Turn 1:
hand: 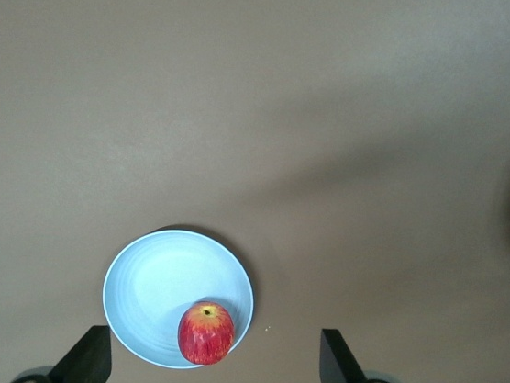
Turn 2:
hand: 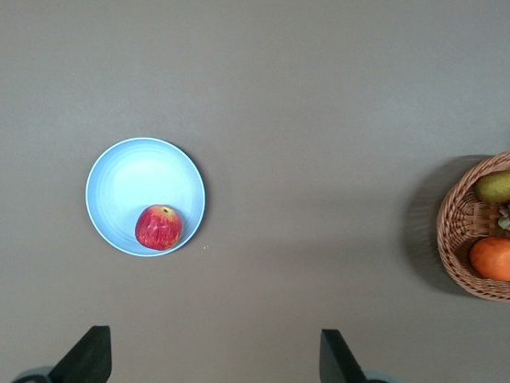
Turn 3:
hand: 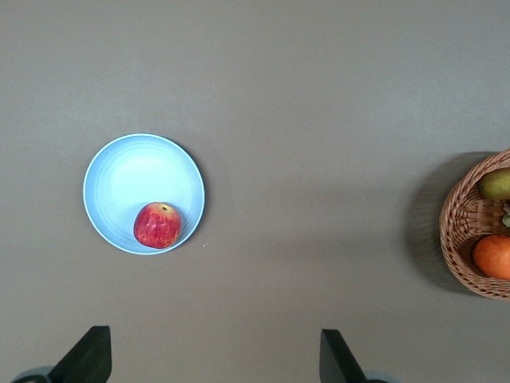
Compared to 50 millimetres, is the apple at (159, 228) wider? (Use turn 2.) yes
